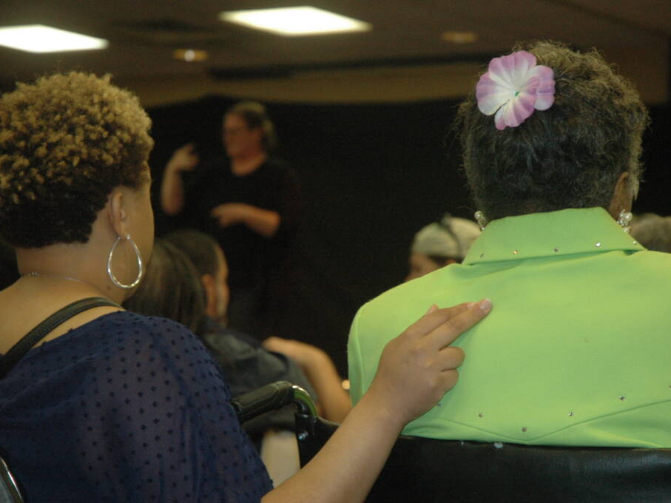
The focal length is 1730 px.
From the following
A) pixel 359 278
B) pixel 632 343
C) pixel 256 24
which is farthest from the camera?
pixel 359 278

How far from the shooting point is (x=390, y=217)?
11.2 metres

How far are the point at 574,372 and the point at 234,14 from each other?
6885 millimetres

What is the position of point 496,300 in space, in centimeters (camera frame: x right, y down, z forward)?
(19, 6, 206)

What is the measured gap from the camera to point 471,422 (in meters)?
1.97

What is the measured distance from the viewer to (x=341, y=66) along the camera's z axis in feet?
38.7

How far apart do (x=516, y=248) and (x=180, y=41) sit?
829cm

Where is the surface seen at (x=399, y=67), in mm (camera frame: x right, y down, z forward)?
(424, -1225, 11536)

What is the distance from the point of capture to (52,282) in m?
2.39

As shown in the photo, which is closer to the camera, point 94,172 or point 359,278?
point 94,172

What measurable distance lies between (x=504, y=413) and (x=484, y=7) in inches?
255

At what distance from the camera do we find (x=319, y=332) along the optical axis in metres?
11.0

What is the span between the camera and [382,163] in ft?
37.2

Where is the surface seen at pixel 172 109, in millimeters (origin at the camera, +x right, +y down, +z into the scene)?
(-1139, -996, 12127)

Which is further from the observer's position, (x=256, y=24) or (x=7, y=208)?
(x=256, y=24)

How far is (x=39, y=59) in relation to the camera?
11.0 m

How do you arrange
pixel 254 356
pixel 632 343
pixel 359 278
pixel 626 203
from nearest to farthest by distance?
pixel 632 343, pixel 626 203, pixel 254 356, pixel 359 278

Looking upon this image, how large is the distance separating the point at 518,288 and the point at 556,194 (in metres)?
0.14

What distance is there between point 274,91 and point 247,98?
24 centimetres

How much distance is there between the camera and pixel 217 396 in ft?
7.18

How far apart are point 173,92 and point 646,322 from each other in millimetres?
11595

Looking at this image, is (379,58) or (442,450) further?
(379,58)

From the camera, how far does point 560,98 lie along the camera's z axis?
207cm
